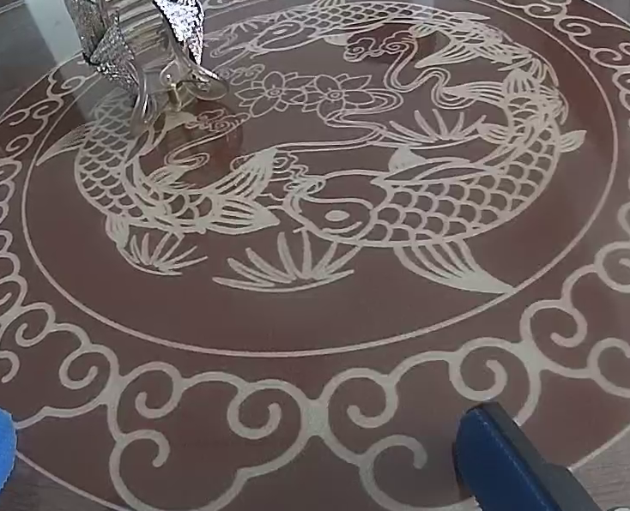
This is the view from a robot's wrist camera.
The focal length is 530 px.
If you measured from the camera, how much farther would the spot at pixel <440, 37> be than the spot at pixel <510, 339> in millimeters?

approx. 102 mm

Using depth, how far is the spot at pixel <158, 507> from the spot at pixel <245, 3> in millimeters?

approx. 286 mm

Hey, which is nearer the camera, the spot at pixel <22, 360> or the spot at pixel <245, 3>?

the spot at pixel <22, 360>

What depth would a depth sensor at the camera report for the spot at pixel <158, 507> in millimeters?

approx. 121 mm

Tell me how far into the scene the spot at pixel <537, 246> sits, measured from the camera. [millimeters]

approx. 155 mm

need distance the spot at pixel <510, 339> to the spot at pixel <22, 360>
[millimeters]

approx. 152 mm

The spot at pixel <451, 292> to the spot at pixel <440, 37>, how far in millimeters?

approx. 149 mm

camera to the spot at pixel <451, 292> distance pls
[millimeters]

approx. 150 mm

